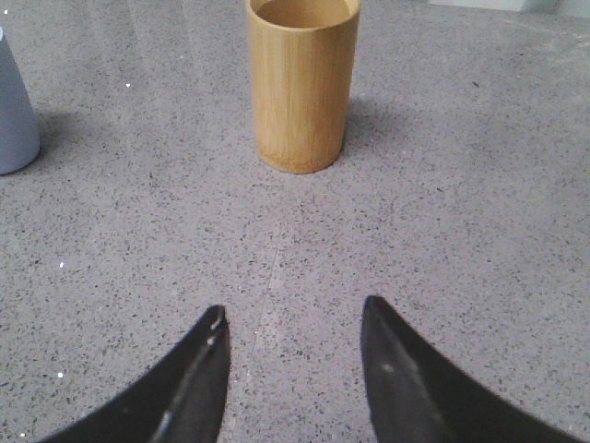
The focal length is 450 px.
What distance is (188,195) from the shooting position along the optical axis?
0.37 metres

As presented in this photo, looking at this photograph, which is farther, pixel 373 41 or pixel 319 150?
pixel 373 41

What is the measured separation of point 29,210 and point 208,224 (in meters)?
0.14

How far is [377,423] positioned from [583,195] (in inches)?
14.28

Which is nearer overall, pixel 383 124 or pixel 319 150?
pixel 319 150

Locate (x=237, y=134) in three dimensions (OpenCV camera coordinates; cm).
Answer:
(-5.1, -7.1, 42.2)

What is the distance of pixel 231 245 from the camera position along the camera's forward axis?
33.6 centimetres

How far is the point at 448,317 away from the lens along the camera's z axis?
0.988 feet

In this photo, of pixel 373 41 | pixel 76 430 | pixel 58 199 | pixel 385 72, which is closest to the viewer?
pixel 76 430

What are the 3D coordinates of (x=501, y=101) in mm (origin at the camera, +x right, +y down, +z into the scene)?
(214, -111, 469)

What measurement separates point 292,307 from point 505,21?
50.0cm

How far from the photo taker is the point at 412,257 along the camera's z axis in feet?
1.09

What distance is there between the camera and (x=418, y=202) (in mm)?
370

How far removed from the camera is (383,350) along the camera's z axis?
0.09m

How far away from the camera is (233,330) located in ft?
0.95

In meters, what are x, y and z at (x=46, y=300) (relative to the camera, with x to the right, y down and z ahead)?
(-0.162, 0.059, 0.302)

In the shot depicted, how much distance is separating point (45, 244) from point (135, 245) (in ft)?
0.21

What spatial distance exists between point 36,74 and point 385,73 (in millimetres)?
371

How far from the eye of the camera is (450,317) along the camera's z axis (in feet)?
0.99

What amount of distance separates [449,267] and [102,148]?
1.007 feet

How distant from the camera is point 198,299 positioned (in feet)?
1.00

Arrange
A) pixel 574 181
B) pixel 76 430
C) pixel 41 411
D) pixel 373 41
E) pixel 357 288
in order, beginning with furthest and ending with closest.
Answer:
pixel 373 41, pixel 574 181, pixel 357 288, pixel 41 411, pixel 76 430

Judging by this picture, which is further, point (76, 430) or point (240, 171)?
point (240, 171)
